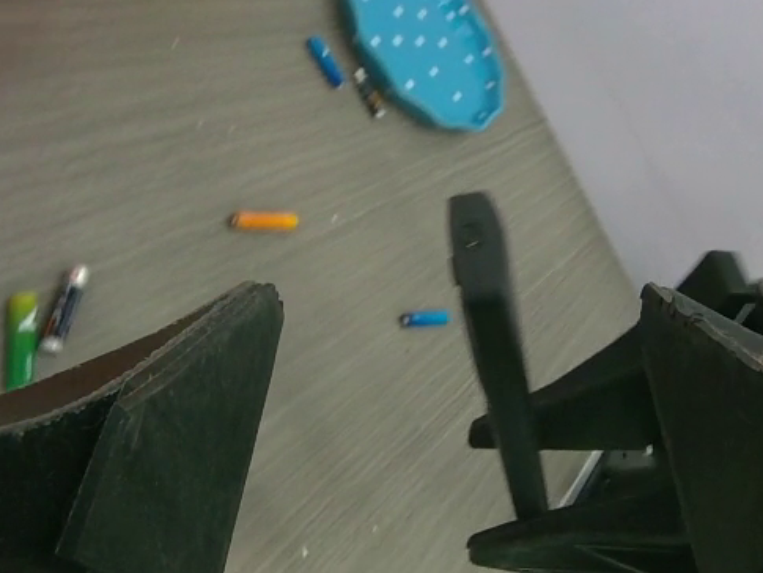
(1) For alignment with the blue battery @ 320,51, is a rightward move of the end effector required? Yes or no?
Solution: No
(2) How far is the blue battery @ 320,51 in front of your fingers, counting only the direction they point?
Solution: That'd be 328 mm.
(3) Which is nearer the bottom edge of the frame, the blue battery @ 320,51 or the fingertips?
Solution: The fingertips are closer to the bottom edge than the blue battery @ 320,51.
